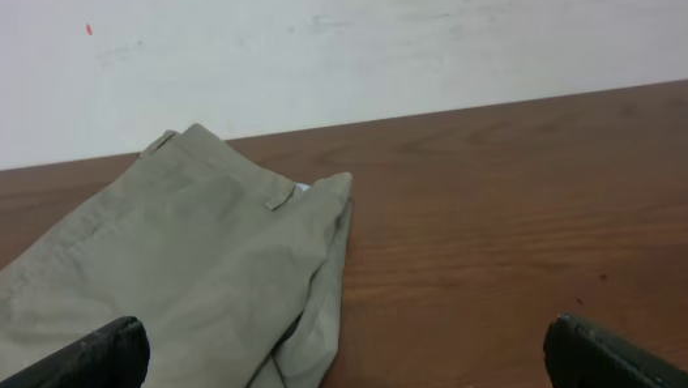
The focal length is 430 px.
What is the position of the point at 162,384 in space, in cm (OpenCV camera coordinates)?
(-9.7, 10.1, 22.7)

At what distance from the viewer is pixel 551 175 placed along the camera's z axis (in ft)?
1.535

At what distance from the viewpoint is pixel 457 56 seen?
608 mm

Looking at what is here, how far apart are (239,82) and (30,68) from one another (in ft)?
0.839

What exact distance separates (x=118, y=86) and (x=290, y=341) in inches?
17.73

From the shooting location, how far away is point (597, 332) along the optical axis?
7.9 cm

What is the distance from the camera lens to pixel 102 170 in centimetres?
56.2

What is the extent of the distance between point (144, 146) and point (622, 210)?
592 mm

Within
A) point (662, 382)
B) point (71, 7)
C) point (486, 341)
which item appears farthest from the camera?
point (71, 7)

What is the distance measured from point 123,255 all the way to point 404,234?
0.239 m

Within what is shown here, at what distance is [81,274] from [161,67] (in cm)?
32.9

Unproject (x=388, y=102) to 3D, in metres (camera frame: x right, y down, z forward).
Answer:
(0.066, -0.135, 0.625)

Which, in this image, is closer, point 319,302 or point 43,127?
point 319,302

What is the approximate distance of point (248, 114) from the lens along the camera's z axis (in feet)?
1.972

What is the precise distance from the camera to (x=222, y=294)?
28.2 cm

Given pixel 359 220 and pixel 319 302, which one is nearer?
pixel 319 302

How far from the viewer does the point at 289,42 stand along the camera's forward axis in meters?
0.561

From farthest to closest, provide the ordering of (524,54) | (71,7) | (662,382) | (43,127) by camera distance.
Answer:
(524,54) → (43,127) → (71,7) → (662,382)

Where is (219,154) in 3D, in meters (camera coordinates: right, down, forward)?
(-0.130, -0.041, 0.446)

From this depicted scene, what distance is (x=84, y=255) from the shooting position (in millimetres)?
329

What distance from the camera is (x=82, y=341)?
78 millimetres

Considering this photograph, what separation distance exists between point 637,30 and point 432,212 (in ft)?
1.618

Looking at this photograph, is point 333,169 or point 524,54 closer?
point 333,169
